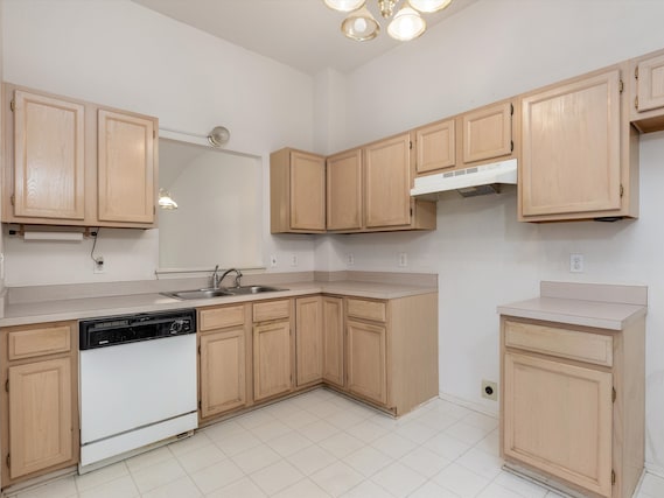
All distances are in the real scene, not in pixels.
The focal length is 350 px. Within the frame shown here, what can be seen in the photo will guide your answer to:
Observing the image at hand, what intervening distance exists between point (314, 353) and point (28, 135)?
242cm

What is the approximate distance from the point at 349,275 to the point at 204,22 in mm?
2601

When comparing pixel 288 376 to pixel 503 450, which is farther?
pixel 288 376

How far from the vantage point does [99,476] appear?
2001mm

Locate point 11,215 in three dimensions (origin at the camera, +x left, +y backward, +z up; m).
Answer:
(1.77, -2.03, 0.19)

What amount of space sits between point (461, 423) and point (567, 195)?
168cm

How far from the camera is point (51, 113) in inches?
84.1

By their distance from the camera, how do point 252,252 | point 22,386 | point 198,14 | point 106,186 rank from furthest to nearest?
1. point 252,252
2. point 198,14
3. point 106,186
4. point 22,386

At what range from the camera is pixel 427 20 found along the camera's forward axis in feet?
9.62

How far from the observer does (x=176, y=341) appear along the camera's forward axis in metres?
2.30

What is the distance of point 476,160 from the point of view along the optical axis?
233 centimetres

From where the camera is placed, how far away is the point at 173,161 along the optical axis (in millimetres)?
3176

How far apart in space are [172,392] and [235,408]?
517mm

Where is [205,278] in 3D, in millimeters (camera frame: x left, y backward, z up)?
(1063, -3052, -247)

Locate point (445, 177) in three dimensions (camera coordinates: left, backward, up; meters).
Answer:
(-0.78, -2.40, 0.49)

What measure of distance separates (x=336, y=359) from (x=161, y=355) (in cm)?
136

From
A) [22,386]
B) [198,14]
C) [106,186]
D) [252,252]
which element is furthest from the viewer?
[252,252]

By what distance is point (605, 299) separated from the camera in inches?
79.5

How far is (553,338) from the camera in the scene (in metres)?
1.71

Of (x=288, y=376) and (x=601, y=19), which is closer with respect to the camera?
(x=601, y=19)

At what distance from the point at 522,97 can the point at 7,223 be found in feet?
10.3

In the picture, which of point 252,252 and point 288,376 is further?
point 252,252

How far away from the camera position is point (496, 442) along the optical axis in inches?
87.3
